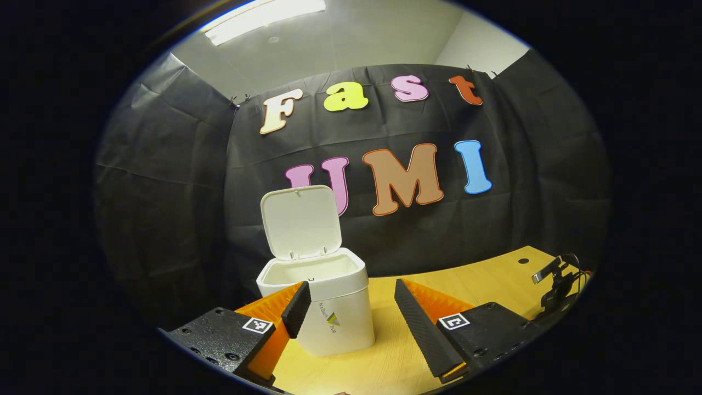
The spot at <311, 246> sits 43.0 centimetres from the camera.
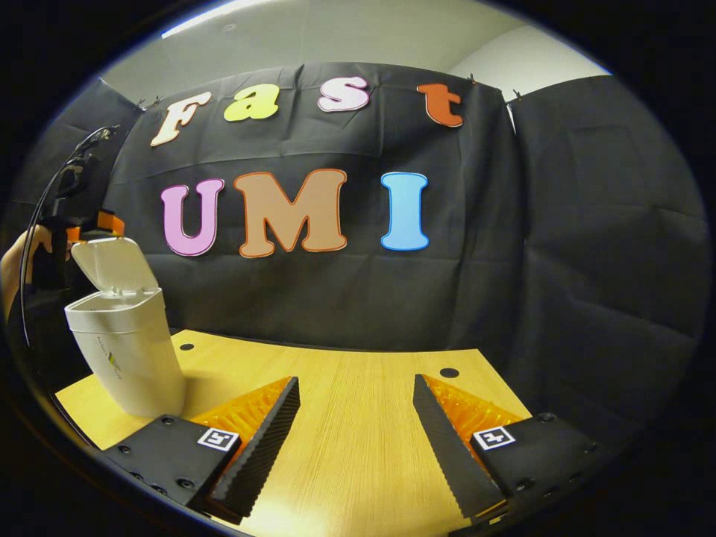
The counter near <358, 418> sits 41.1 centimetres from the camera.
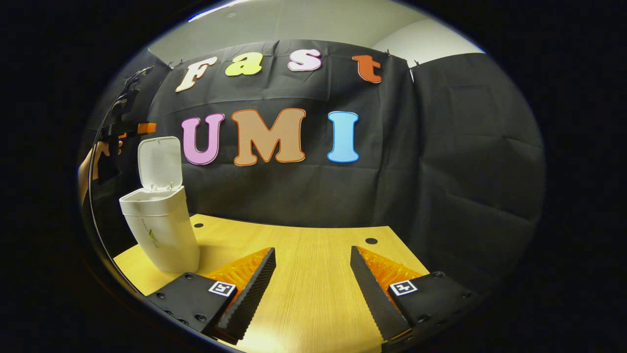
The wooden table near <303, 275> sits 43.4 centimetres from the camera.
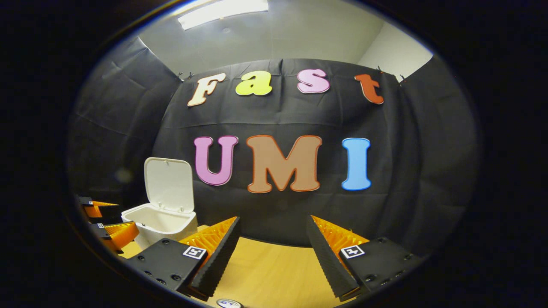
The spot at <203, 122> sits 74.1 centimetres from the camera.
